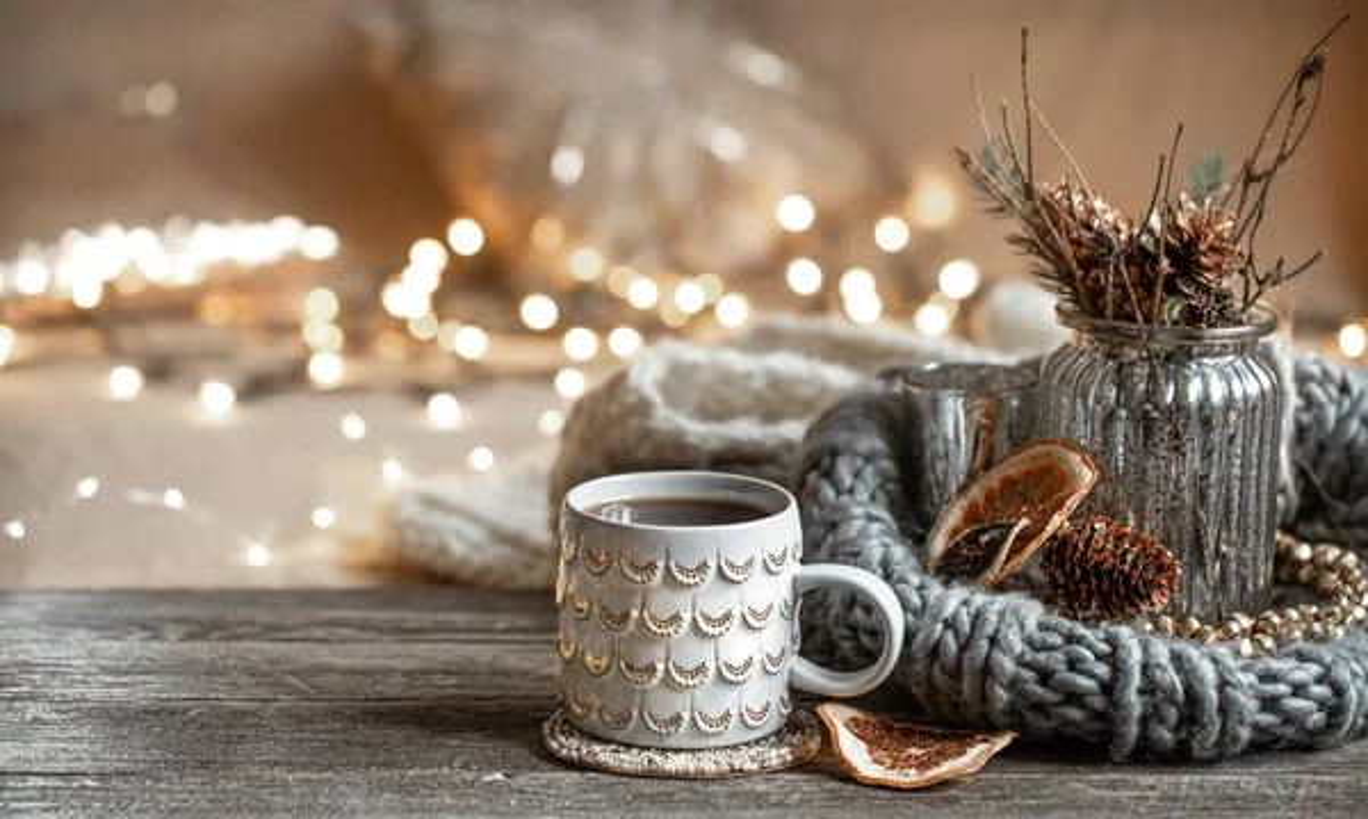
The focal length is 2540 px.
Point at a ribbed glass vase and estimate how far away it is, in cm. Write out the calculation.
Position in the image: (1177, 446)
Endpoints: (1113, 322), (1264, 607)
Span in the image = √((1264 - 1113)² + (607 - 322)²) = 323 px
True span ≈ 12.6 cm
Distance = focal length × true span / span in the image = 2540 × 12.6 / 323 = 99.1 cm
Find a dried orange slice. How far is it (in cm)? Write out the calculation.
Position in the image: (906, 749)
Endpoints: (833, 740), (990, 758)
Span in the image = √((990 - 833)² + (758 - 740)²) = 158 px
True span ≈ 5.8 cm
Distance = focal length × true span / span in the image = 2540 × 5.8 / 158 = 93.2 cm
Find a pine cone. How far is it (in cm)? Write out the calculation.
Position in the image: (1102, 252)
Endpoints: (1054, 185), (1145, 313)
Span in the image = √((1145 - 1054)² + (313 - 185)²) = 157 px
True span ≈ 6.1 cm
Distance = focal length × true span / span in the image = 2540 × 6.1 / 157 = 98.7 cm
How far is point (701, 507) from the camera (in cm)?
97.5
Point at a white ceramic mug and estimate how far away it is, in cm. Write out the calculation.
Position in the image: (694, 614)
Endpoints: (557, 596), (899, 642)
Span in the image = √((899 - 557)² + (642 - 596)²) = 345 px
True span ≈ 12.6 cm
Distance = focal length × true span / span in the image = 2540 × 12.6 / 345 = 92.8 cm
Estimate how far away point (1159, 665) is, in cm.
92.1
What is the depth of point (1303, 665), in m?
0.932
